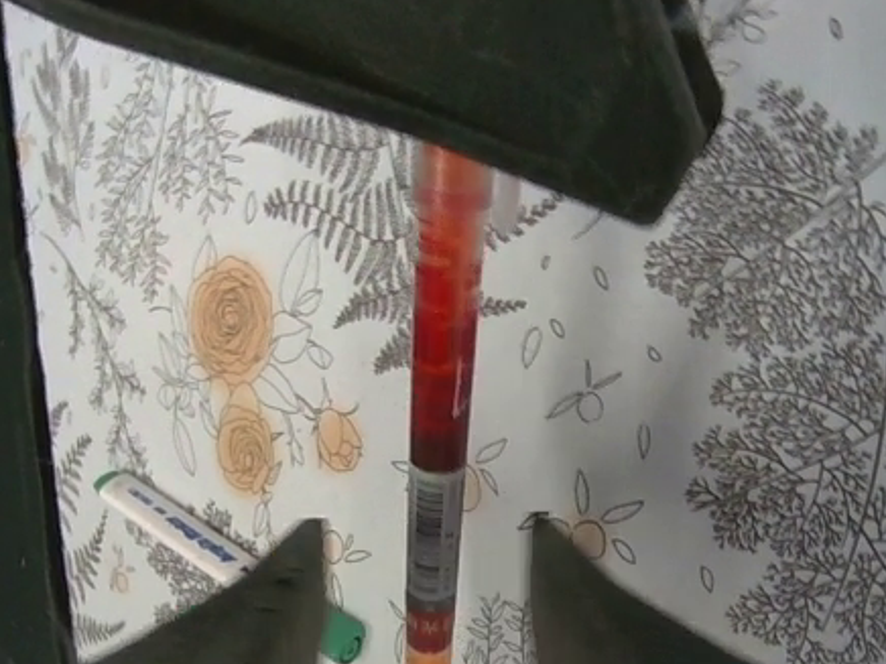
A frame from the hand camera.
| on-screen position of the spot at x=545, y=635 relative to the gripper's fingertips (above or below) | Below. |
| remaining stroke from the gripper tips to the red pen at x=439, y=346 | 0.8 cm. |
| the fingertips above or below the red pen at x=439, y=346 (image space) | Below. |
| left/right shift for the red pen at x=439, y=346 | Right: 0.2 cm. |
